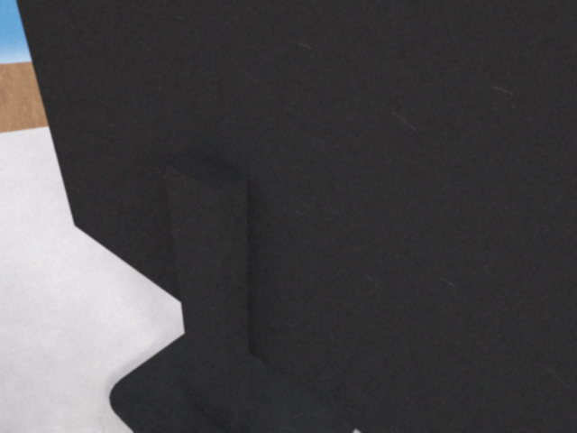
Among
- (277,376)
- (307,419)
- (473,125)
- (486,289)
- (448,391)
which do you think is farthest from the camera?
(277,376)

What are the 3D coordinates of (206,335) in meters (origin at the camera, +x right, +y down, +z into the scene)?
(-0.068, 0.098, 0.381)

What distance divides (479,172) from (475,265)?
0.048 m

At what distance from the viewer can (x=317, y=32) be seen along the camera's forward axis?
0.228m

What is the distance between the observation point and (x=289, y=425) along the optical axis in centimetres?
44.9

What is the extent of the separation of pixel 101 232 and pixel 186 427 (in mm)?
224

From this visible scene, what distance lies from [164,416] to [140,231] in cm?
18.4

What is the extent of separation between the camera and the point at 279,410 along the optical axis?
46.2cm

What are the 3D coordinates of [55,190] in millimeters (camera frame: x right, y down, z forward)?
(-420, -46, 826)

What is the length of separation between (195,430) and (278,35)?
0.370 meters

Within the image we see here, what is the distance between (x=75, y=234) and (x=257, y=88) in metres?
0.556

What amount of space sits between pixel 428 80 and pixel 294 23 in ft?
0.255

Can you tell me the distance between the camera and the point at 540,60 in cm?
17.1

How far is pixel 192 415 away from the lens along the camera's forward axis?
454 millimetres

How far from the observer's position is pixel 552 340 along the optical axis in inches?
8.40

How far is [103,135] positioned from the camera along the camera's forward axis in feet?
1.359

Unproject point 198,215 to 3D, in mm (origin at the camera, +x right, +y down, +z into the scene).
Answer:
(-62, -1, 316)

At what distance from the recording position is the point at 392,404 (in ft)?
1.001

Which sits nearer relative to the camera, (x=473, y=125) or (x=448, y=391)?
(x=473, y=125)

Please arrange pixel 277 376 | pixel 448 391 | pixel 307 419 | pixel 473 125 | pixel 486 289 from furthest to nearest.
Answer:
pixel 277 376 > pixel 307 419 > pixel 448 391 > pixel 486 289 > pixel 473 125

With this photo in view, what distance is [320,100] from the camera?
9.58 inches

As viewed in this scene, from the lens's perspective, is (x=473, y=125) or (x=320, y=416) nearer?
(x=473, y=125)
